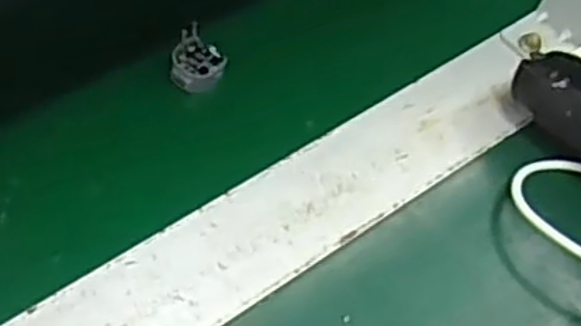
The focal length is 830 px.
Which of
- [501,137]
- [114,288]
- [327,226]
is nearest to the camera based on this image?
[114,288]

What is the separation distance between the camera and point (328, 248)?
1.236 feet

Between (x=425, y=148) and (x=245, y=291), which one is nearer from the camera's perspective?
(x=245, y=291)

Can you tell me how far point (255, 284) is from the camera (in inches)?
14.14

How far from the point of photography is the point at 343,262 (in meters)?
0.376

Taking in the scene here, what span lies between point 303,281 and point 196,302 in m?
0.048

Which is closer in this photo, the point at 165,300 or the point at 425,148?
the point at 165,300

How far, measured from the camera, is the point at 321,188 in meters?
0.392

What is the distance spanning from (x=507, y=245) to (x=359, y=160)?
2.94 inches

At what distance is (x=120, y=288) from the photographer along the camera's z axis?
34.7 centimetres

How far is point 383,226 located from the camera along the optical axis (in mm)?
389

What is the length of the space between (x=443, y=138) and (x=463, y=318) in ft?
0.303

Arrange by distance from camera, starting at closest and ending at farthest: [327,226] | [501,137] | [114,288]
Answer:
[114,288]
[327,226]
[501,137]

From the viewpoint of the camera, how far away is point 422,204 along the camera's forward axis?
397mm

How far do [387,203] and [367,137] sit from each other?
3.6 cm

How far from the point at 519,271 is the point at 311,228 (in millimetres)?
93

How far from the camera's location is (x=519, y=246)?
39.5cm

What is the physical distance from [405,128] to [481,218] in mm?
56

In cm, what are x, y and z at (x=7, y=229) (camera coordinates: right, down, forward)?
(-12.8, 3.1, 36.6)

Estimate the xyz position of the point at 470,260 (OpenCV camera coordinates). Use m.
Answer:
(0.078, 0.043, 0.386)

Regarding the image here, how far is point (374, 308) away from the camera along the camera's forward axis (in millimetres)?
367

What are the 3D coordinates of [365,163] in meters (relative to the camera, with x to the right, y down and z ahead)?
(0.034, 0.000, 0.405)

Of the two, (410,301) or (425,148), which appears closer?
(410,301)
